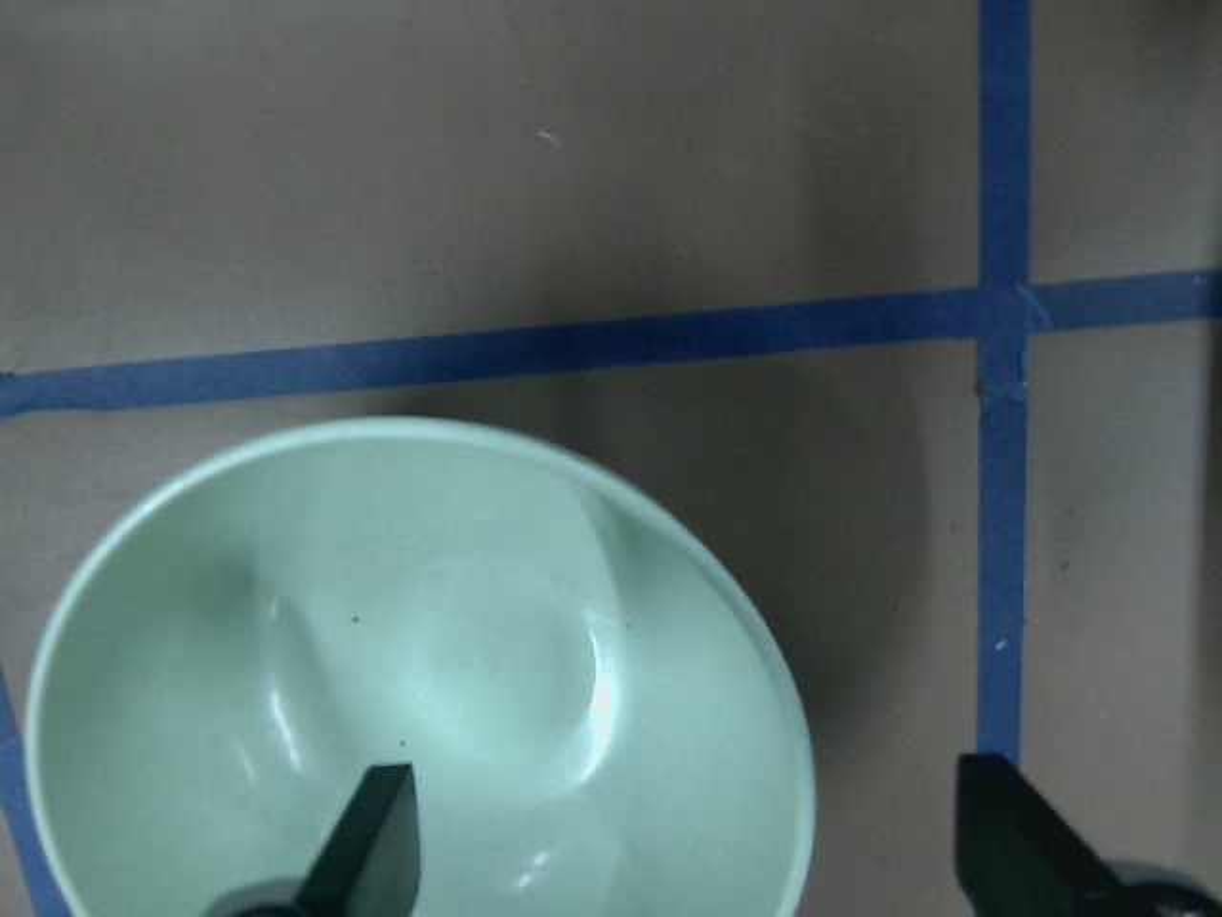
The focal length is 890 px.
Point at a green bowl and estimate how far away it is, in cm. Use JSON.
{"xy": [455, 600], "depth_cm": 19.4}
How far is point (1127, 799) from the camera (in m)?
0.204
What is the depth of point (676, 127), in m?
0.174
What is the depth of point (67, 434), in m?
0.194
